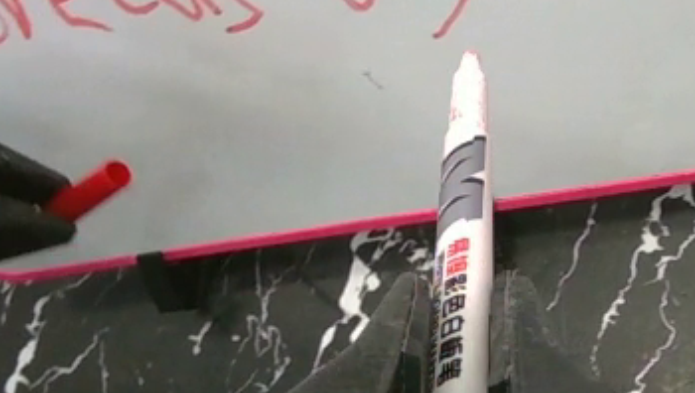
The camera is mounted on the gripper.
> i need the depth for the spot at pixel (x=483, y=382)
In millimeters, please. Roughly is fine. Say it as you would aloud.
Ninety-four millimetres.
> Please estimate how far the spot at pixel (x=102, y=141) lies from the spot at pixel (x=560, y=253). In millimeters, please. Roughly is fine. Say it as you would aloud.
Two hundred ten millimetres.
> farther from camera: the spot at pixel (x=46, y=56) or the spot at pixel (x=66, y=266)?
The spot at pixel (x=66, y=266).
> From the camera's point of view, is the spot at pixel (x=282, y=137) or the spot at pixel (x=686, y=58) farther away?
The spot at pixel (x=282, y=137).
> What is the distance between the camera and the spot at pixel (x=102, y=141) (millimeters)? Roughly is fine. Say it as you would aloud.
Four hundred seven millimetres.
